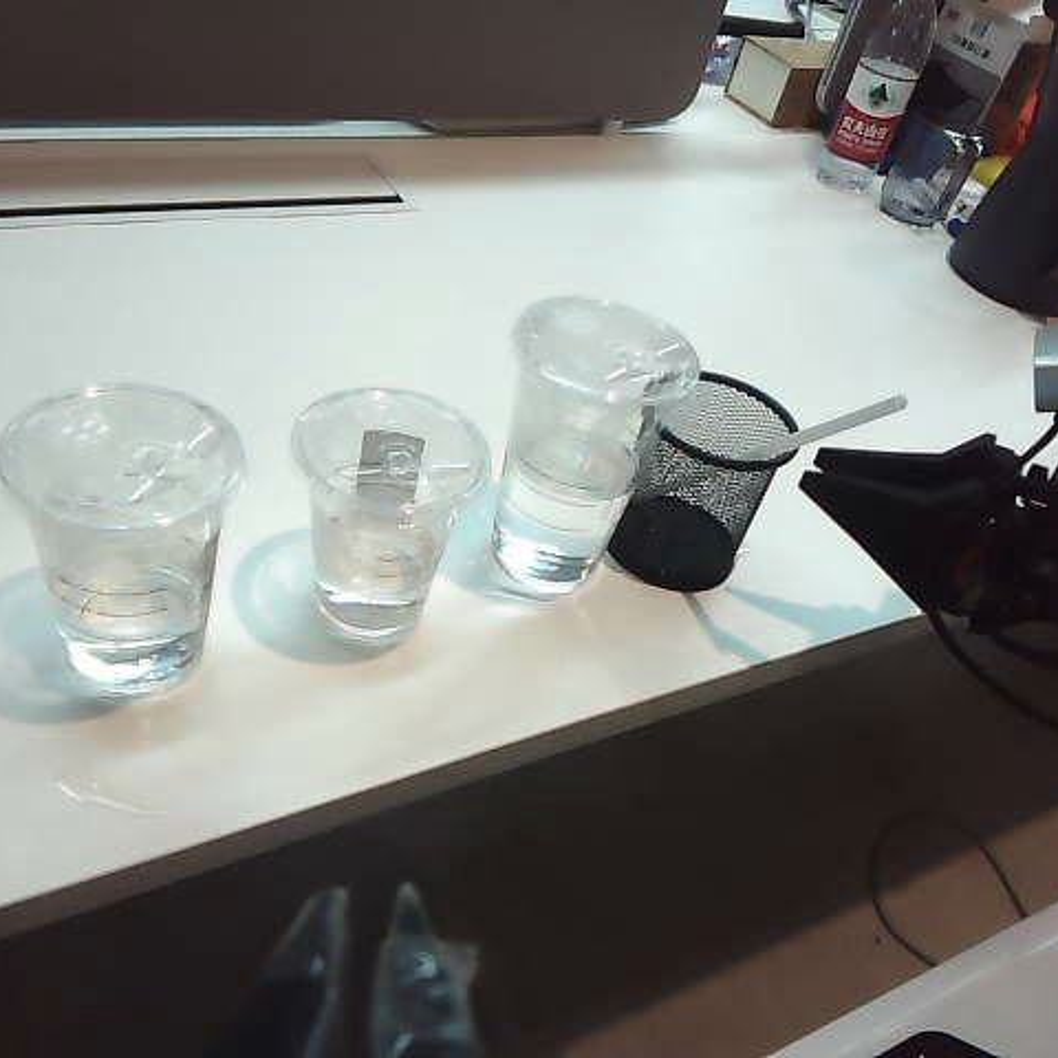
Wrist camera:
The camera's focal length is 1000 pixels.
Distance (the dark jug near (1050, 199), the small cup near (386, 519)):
79.4 centimetres.
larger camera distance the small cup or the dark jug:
The dark jug.
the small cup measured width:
7.8 centimetres.
